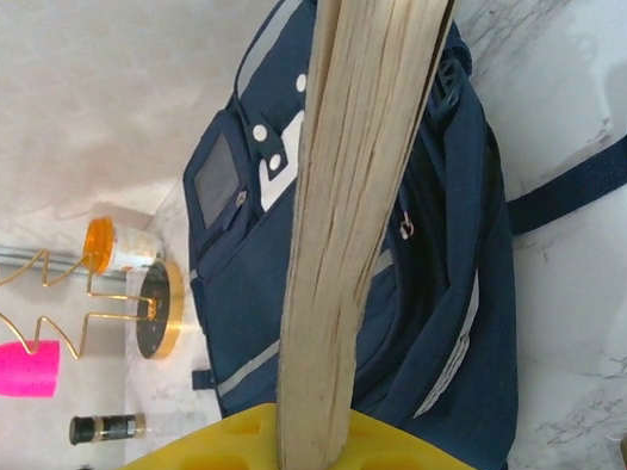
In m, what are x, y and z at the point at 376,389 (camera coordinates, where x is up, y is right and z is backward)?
(-0.087, 0.035, -0.261)

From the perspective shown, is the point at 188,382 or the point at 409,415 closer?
the point at 409,415

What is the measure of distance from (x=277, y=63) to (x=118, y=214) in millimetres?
541

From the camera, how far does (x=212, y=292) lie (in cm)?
45.1

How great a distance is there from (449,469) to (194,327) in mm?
607

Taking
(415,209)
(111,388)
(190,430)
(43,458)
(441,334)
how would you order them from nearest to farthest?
(441,334) < (415,209) < (190,430) < (43,458) < (111,388)

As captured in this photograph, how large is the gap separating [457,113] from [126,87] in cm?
47.6

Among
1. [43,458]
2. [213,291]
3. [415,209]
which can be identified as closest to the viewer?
[415,209]

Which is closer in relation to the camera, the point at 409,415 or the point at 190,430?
the point at 409,415

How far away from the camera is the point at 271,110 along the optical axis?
427 millimetres

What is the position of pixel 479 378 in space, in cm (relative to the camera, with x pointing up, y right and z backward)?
(-7.8, 9.0, -25.4)

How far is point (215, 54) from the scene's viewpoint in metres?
0.58

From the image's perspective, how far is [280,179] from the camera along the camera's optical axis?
392mm

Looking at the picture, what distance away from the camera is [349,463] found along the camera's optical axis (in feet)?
0.23

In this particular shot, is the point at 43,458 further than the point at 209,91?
Yes

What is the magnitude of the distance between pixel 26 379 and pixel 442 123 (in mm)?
640

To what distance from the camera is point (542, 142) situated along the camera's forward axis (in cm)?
28.9

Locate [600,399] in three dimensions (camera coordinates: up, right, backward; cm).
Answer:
(-8.3, 14.6, -23.8)

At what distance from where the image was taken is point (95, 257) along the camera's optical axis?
73.2 cm

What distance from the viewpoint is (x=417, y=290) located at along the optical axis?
25.5cm

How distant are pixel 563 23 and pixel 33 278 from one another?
0.95m

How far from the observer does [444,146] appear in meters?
0.27

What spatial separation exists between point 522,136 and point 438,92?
0.224 feet
